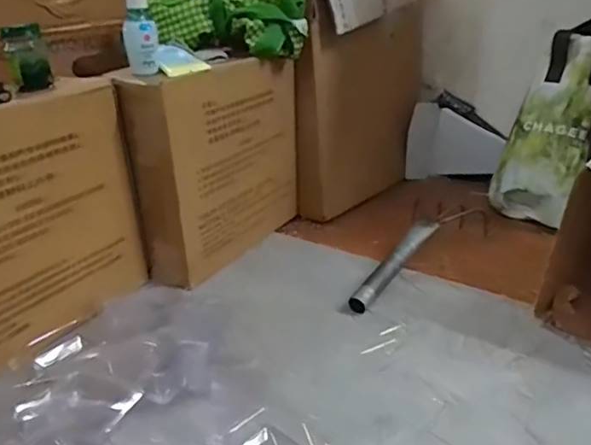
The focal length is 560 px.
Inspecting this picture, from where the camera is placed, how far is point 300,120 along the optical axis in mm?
884

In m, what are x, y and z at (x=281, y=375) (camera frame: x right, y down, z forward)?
(-0.015, 0.152, 0.556)

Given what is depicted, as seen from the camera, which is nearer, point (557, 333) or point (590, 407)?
point (590, 407)

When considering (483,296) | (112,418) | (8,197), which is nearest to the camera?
(112,418)

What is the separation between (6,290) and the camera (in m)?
0.590

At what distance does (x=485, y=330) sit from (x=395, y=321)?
3.99 inches

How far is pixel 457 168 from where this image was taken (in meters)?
1.143

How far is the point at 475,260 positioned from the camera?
2.694ft

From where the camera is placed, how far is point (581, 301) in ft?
2.202

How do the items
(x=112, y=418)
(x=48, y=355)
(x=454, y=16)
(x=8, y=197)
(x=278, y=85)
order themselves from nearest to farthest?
(x=112, y=418)
(x=8, y=197)
(x=48, y=355)
(x=278, y=85)
(x=454, y=16)

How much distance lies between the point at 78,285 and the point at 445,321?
43.9cm

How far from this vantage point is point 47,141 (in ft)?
1.932

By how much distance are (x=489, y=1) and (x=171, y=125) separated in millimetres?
679

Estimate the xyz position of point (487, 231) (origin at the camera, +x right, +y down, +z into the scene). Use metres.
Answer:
(0.299, 0.015, 0.875)

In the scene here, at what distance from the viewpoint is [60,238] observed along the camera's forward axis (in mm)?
635

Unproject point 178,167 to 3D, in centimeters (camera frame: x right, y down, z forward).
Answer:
(-14.2, -6.6, 67.7)

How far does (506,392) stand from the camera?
0.546 meters

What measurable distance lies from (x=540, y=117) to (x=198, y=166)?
1.753ft

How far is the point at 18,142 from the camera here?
561 mm

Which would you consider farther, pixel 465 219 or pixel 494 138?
pixel 494 138

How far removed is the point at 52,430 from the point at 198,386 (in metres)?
0.133

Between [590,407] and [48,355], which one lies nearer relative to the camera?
[590,407]

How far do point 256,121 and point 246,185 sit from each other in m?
0.094
